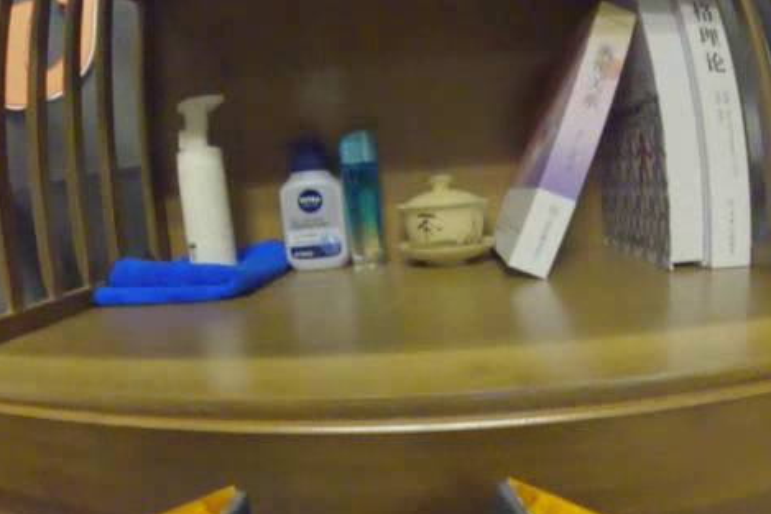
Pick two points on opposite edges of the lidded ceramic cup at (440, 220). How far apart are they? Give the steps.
Actual span ~ 7.8 cm
Edges: (398, 220), (490, 220)
Apparent span = 490 - 398 = 92 px
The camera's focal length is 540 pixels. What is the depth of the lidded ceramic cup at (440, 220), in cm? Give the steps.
Depth = focal length * actual span / apparent span = 540 * 7.8 / 92 = 45.8 cm
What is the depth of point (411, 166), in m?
0.504
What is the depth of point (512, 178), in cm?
49.3
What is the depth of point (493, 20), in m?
0.455
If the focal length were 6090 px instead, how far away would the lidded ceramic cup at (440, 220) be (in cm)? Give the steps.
Depth = focal length * actual span / apparent span = 6090 * 7.8 / 92 = 516.3 cm
